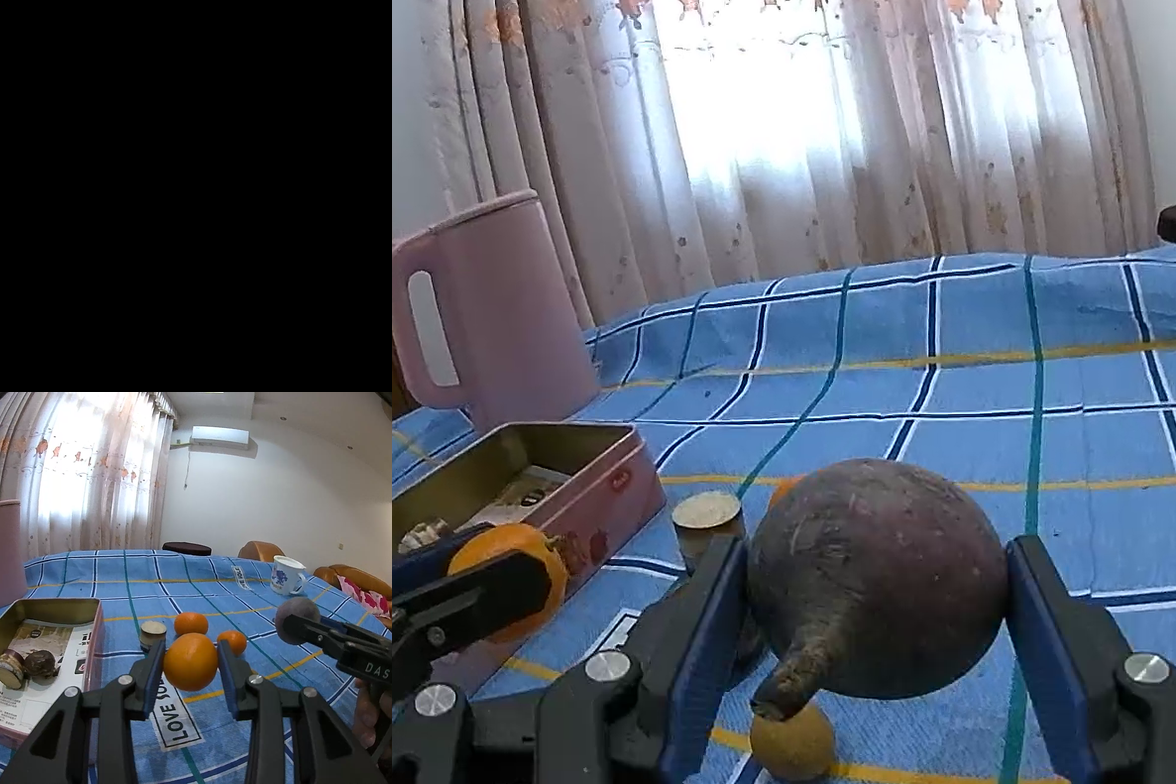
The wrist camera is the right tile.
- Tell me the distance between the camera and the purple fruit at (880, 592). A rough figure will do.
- 9 centimeters
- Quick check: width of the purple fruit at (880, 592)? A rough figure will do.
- 5 centimeters
